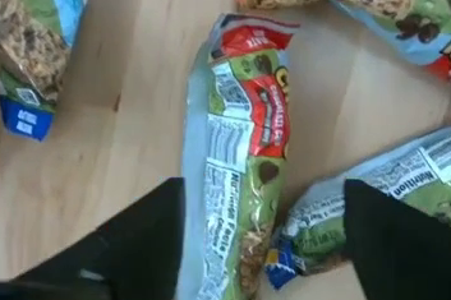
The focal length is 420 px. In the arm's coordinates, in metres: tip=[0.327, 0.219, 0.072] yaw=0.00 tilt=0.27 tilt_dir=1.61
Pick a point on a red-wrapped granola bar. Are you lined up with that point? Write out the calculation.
Red-wrapped granola bar: at (236, 146)
Going straight down, the gripper lands at: (257, 169)
Gap right in the picture ≈ -0.007 m
Gap up in the picture ≈ 0.008 m
Picture right, in the arm's axes = (cos(yaw), sin(yaw)) = (cos(0.00), sin(0.00)) = (1.000, 0.000)
Picture up, in the arm's axes = (-sin(yaw), cos(yaw)) = (0.000, 1.000)
Move = gap right × picture right + gap up × picture up = -0.007 × (1.000, 0.000) + 0.008 × (0.000, 1.000) = (-0.007, 0.008) m
New position = tip + move = (0.327, 0.219) + (-0.007, 0.008) = (0.320, 0.227) m
Length of the move = √((-0.007)² + 0.008²) = 0.011 m
Lined up (within 0.02 m)? 0.011 < 0.02, so yes
